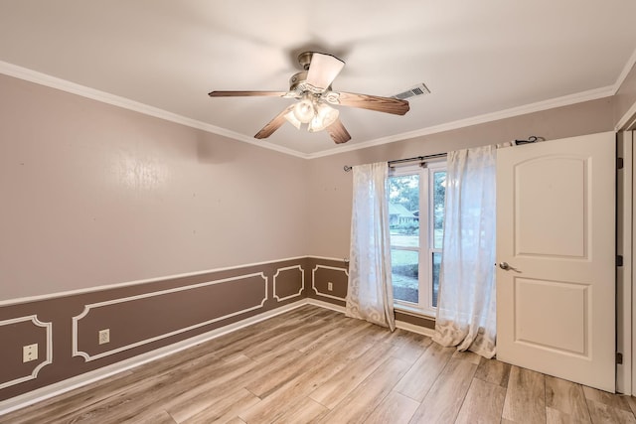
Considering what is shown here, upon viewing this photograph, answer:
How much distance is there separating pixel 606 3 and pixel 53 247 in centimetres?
387

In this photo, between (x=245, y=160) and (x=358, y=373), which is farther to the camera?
(x=245, y=160)

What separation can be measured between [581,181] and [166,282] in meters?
3.93

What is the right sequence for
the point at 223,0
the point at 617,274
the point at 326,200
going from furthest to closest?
the point at 326,200 > the point at 617,274 > the point at 223,0

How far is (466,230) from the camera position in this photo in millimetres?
2783

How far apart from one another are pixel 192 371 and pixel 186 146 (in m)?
2.24

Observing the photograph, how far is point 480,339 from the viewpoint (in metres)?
2.69

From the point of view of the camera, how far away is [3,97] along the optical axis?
1.88 m

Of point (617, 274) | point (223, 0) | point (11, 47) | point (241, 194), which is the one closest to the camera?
point (223, 0)

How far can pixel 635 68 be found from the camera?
1765 mm

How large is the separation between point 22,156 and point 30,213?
0.43m

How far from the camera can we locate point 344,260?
389 centimetres

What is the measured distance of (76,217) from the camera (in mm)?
2166

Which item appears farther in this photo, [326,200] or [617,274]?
[326,200]

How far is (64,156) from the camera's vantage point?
2121 mm

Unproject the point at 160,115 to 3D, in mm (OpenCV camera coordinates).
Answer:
(-1603, -981, 2658)

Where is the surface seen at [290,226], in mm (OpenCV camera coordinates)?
(-424, 231, 4055)

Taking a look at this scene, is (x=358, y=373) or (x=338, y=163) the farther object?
(x=338, y=163)

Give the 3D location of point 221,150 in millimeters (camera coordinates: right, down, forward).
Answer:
(-1176, -748, 3170)

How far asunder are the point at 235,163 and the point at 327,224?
167 cm

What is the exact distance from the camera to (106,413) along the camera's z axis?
1.85 metres

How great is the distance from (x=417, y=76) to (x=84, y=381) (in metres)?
3.66

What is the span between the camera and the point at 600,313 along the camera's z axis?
2.10 m
